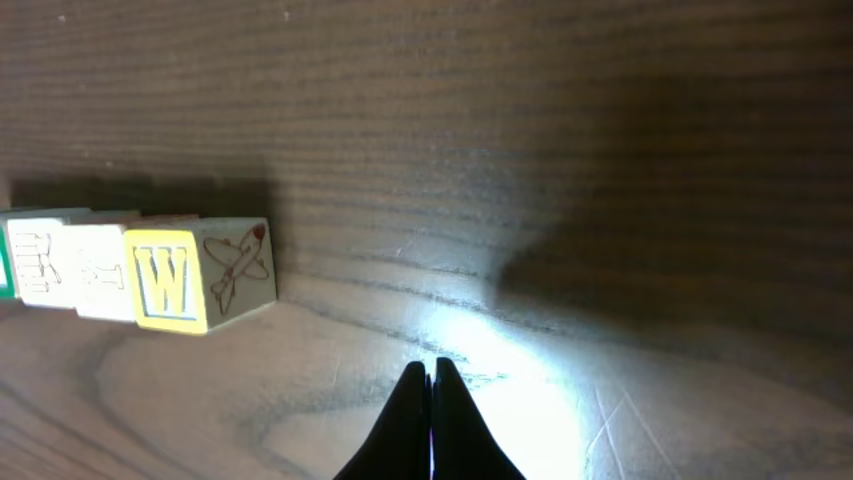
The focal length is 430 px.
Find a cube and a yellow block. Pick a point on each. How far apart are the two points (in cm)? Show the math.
Cube: pixel (200, 260), depth ≈ 11.8 cm
Yellow block: pixel (164, 271), depth ≈ 12.2 cm
Offset across the image ≈ 1.3 cm
Depth offset = 12.2 - 11.8 = 0.4 cm
Distance = sqrt(offset across the image^2 + depth offset^2) = sqrt(1.3^2 + 0.4^2) = 1.4 cm
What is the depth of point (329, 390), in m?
0.15
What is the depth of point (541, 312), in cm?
11.5
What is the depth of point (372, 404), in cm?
14.0
